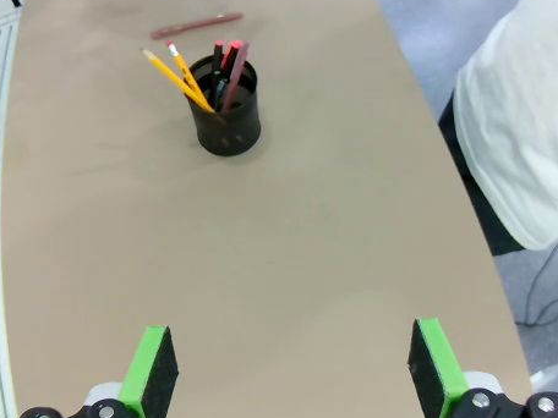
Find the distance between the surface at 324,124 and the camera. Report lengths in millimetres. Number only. 567
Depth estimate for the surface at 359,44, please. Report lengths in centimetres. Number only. 61.8
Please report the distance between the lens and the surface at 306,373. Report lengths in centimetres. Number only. 45.5
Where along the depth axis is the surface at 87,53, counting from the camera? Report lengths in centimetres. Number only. 61.6
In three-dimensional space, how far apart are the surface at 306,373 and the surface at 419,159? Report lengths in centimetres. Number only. 29.7
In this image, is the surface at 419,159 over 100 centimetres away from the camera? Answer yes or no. no
